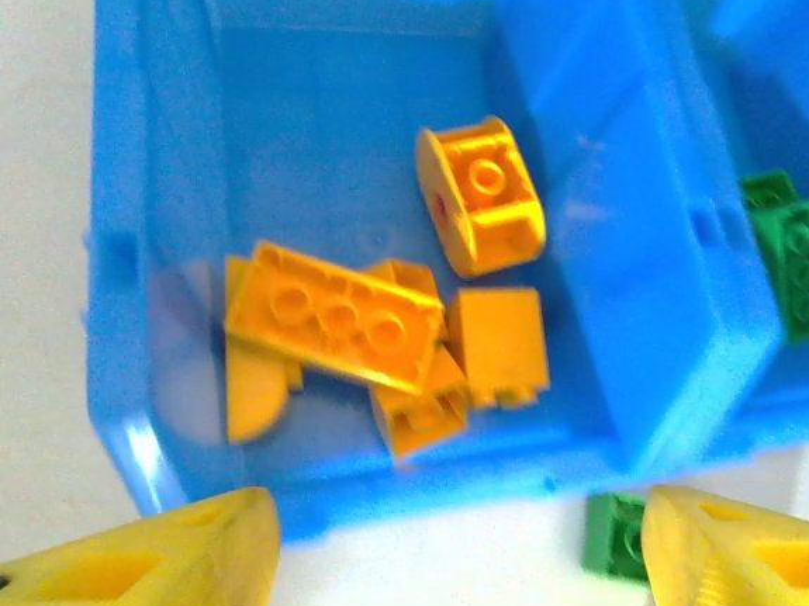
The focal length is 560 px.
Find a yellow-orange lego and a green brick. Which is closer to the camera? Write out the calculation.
Yellow-orange lego: at (480, 197), depth ≈ 21.3 cm
Green brick: at (792, 232), depth ≈ 24.7 cm
Compare the depths: 21.3 < 24.7
Closer: yellow-orange lego
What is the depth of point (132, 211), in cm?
11.8
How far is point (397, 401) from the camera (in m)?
0.189
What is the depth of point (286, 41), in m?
0.256
